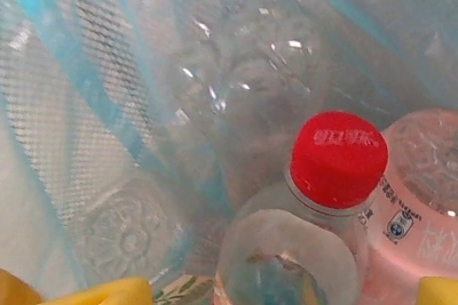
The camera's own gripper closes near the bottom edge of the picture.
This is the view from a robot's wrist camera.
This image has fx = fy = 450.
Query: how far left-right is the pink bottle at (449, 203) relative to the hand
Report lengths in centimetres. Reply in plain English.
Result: The lateral move that lines the hand up with the pink bottle at (449, 203) is 6.1 centimetres to the right.
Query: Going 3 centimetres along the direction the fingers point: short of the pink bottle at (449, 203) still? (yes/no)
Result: Yes.
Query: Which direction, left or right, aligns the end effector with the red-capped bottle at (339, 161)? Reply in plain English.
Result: Compared with the jaws, the red-capped bottle at (339, 161) is off to the right.
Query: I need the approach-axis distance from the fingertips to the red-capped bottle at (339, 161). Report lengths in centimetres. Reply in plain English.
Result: The approach-axis offset between the TCP and the red-capped bottle at (339, 161) is 5.2 centimetres.
